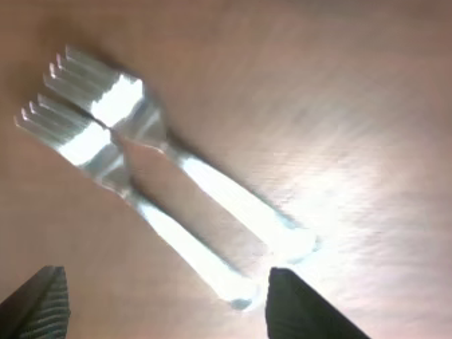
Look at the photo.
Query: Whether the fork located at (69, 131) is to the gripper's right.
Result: no
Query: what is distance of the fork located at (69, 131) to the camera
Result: 23.5 cm
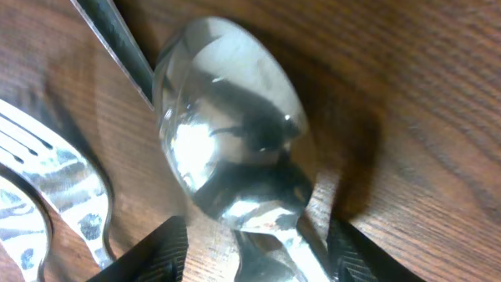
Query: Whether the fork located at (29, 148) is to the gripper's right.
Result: no
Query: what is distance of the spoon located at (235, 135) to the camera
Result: 7.2 cm
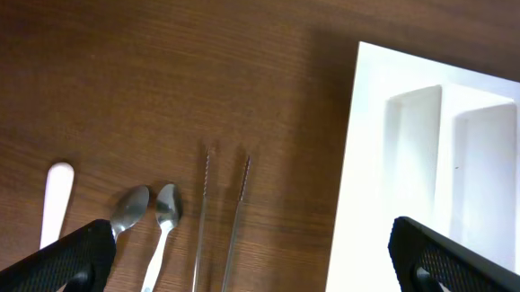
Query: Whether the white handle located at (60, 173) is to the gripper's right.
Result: no
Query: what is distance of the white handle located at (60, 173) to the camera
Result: 27.1 cm
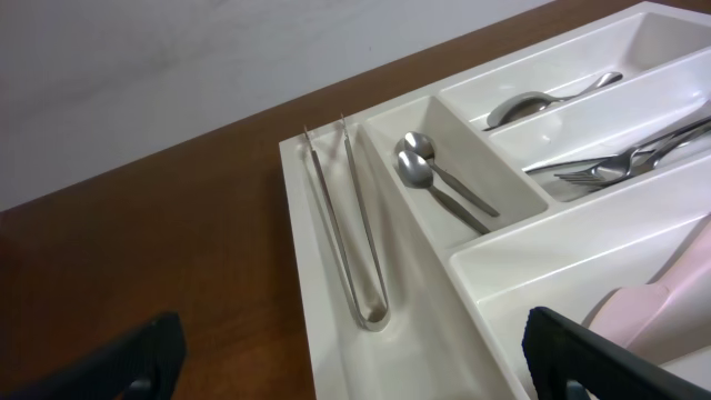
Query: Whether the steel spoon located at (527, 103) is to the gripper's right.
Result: yes
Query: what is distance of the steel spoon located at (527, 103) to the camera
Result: 38.4 cm
